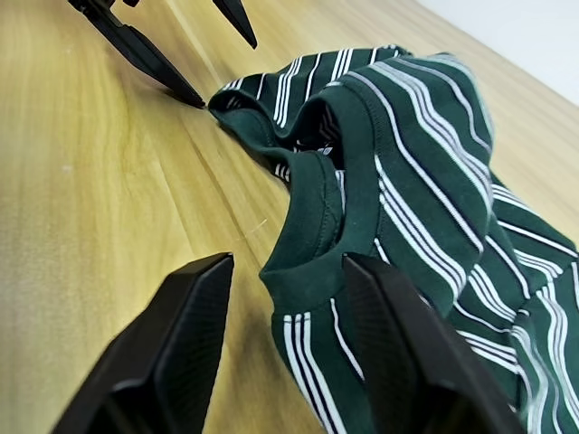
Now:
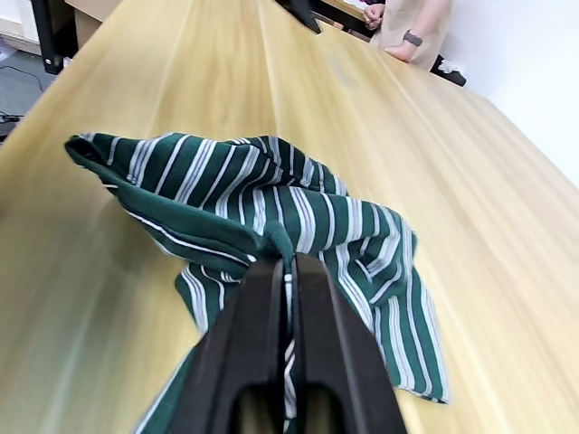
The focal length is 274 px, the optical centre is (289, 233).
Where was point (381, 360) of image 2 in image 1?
on the gripper
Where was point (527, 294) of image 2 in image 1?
[525, 153]
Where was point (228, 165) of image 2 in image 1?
moved
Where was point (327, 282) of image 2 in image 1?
on the gripper
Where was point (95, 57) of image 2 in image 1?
out of view
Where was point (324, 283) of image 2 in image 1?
on the gripper
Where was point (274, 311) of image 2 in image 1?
on the gripper
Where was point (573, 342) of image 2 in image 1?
out of view
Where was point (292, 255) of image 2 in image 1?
on the gripper
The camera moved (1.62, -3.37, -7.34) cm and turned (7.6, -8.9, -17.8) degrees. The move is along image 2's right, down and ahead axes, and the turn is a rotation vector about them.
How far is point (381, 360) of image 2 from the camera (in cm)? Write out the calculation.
Match in image 1: it moves with the camera, so can't triangulate
Depth by eye ~ 6.0 cm
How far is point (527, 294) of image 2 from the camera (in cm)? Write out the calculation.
Match in image 1: (525, 153)
Lens distortion: small
Without the rotation = (525, 153) rotated by (-7.6, 8.9, 17.8) degrees = (617, 275)
Parallax in x = 617 - 527 = 90 px
Pixels from centre = 617 - 289 = 328 px
Depth = (focal length * move right - pixels from centre * move ahead) / parallax = (274 * 1.62 - 328 * (-7.34)) / 90 = (443.88 - (-2407.52)) / 90 = 2851.4 / 90 = 31.7 cm
